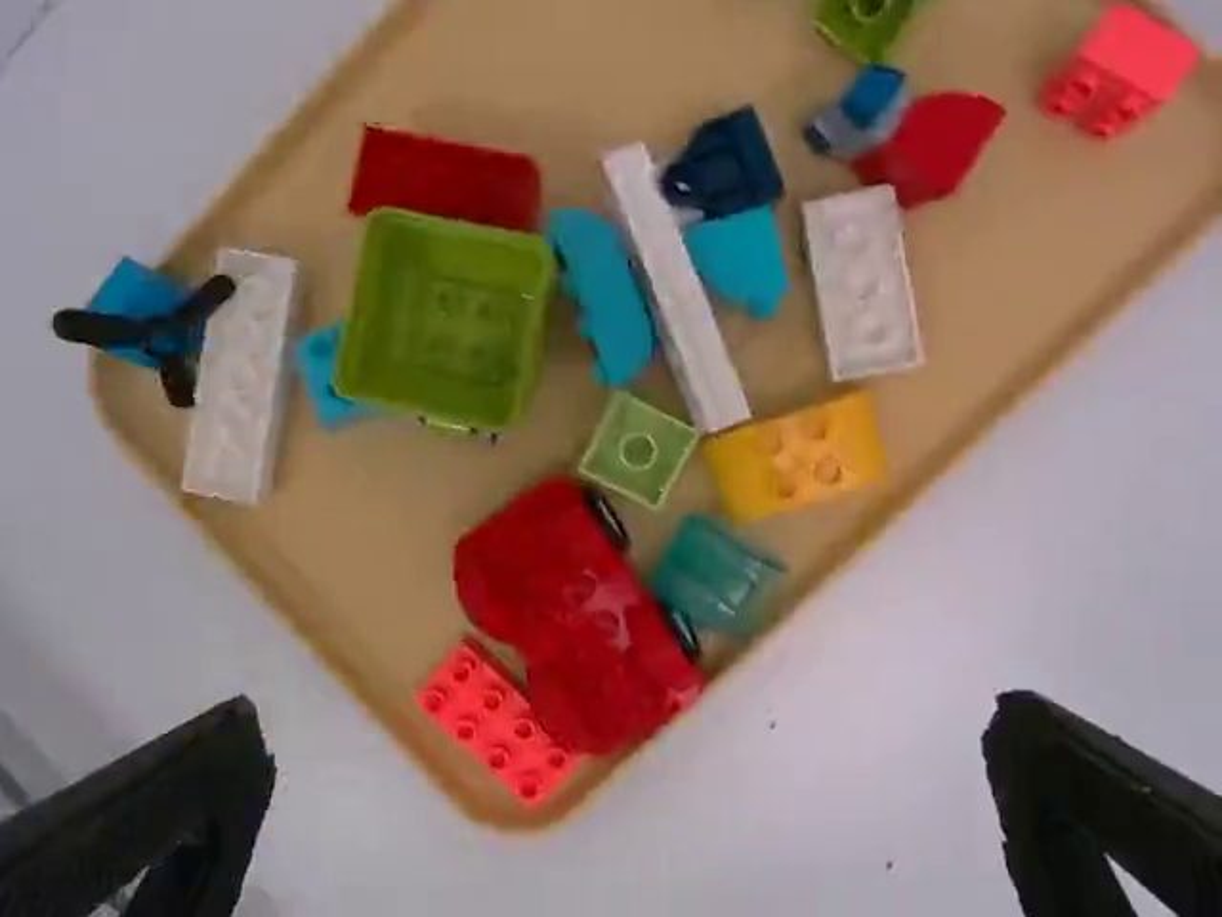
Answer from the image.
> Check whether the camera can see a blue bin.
no
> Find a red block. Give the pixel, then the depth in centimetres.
(501, 723), 28.4 cm
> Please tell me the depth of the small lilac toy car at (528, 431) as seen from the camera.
This image doesn't seem to have a small lilac toy car in it.
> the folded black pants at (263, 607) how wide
This photo doesn't show any folded black pants.
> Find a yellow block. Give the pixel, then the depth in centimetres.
(800, 461), 26.0 cm
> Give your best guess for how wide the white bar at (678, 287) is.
1.7 cm or so.
